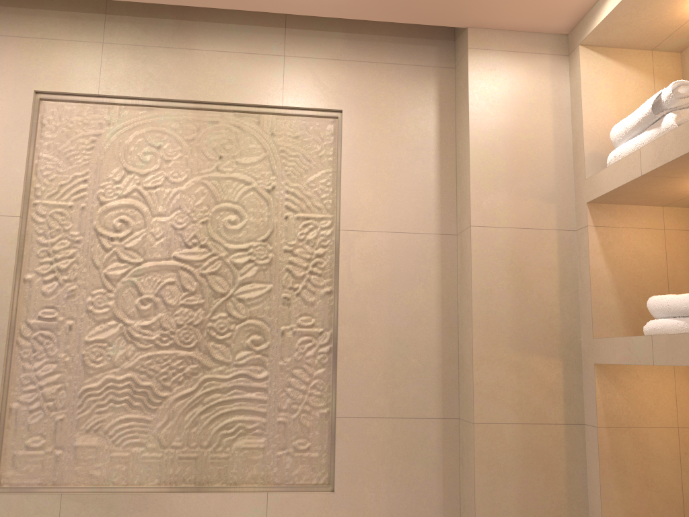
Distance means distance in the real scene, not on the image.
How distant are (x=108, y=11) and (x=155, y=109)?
0.39 meters

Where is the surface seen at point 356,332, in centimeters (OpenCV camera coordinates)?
(4, 25, 205)

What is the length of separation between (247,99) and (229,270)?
615 mm

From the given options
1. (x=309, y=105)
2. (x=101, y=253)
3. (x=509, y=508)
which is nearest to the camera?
(x=509, y=508)

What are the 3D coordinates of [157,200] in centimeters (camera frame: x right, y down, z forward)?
(-65, -20, 207)

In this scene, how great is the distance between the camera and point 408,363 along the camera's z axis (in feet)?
6.72

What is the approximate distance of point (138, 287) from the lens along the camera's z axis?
2015 mm

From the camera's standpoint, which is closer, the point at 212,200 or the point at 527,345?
the point at 527,345

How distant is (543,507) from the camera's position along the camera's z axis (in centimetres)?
187

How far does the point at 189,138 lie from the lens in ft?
6.95

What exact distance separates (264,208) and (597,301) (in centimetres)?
116

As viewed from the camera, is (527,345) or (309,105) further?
(309,105)

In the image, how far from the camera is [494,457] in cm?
188

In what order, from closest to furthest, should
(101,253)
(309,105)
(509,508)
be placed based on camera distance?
(509,508) → (101,253) → (309,105)

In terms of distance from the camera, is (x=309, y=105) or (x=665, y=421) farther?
(x=309, y=105)

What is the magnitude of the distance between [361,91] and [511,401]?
1203 millimetres

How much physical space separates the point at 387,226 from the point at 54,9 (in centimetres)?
141

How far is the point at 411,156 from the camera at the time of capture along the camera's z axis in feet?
7.12

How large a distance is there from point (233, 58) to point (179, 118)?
0.29m

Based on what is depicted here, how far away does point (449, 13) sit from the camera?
203 centimetres

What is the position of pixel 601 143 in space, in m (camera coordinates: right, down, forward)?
(0.87, -0.39, 2.01)

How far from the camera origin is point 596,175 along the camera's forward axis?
6.28ft

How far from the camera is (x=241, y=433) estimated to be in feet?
6.49
